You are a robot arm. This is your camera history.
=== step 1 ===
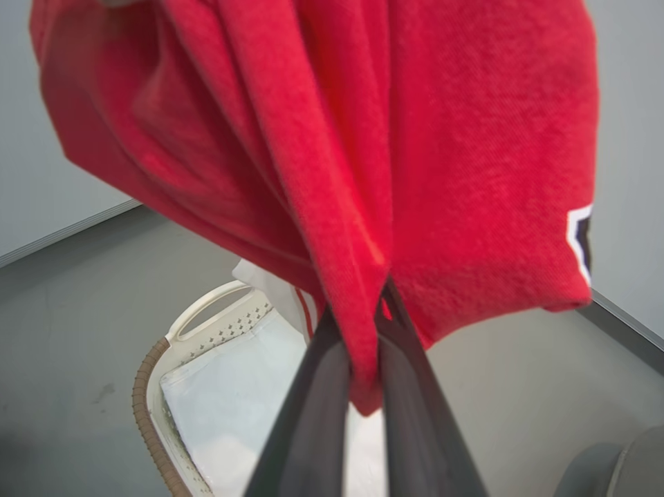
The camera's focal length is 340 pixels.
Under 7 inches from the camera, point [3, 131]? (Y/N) N
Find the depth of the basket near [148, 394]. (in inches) 14.6
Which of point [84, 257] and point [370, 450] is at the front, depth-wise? point [370, 450]
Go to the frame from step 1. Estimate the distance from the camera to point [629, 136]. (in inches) 16.3
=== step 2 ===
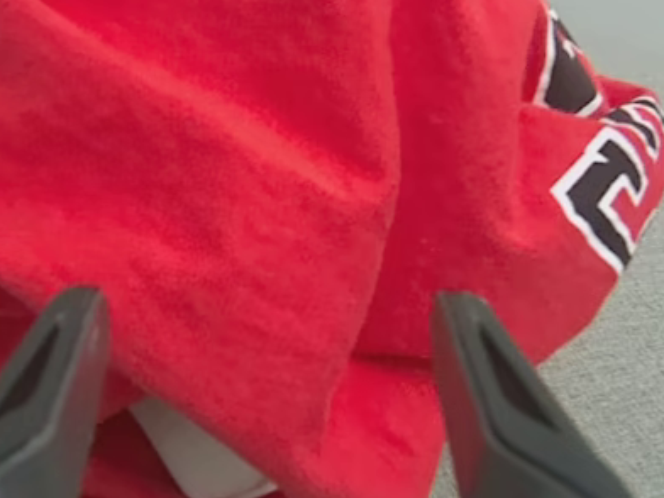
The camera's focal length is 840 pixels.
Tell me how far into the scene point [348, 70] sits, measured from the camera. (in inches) 5.0
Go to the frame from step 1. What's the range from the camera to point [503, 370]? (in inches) 21.1
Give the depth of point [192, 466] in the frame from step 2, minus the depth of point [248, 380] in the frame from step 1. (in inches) -11.0
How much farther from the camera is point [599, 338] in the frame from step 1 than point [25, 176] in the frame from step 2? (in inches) 18.5
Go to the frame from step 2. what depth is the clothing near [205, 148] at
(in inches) 4.8
